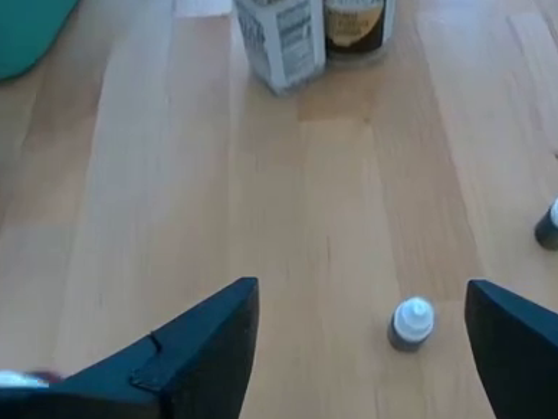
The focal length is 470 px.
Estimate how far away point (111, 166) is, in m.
0.301
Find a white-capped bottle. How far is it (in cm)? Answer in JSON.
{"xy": [413, 323], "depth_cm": 20.8}
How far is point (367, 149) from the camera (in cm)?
29.8
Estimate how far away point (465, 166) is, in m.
0.289
